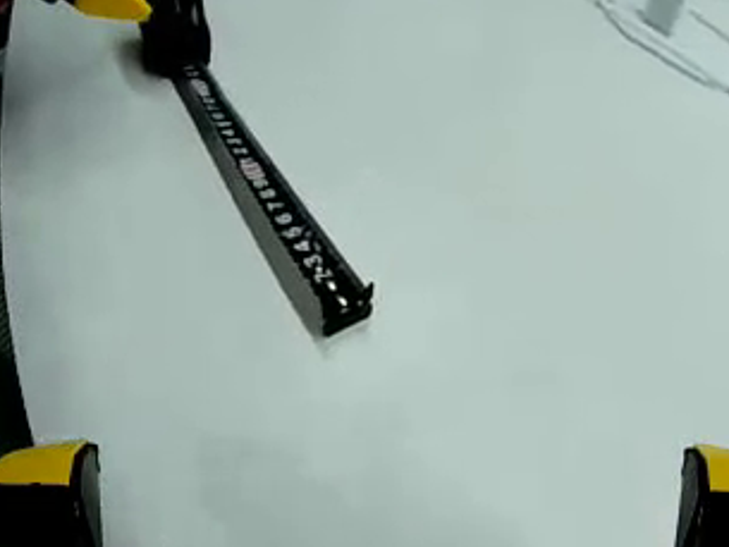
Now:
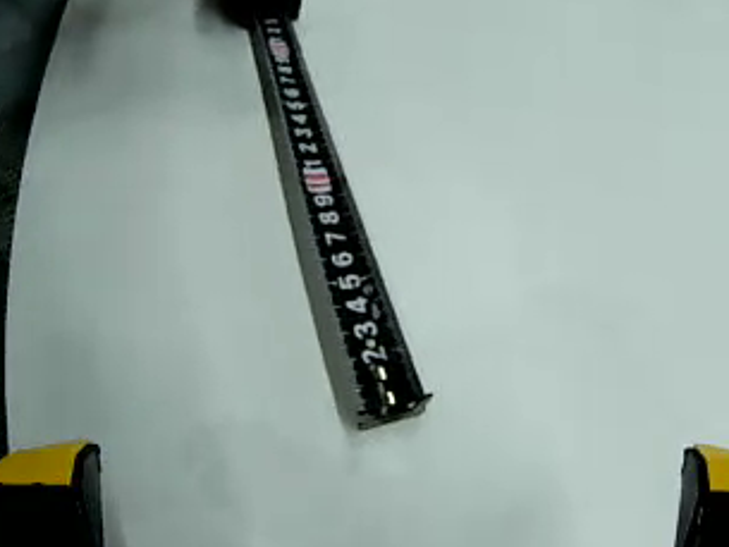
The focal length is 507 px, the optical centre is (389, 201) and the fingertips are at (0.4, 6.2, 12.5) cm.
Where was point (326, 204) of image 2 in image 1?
[277, 207]
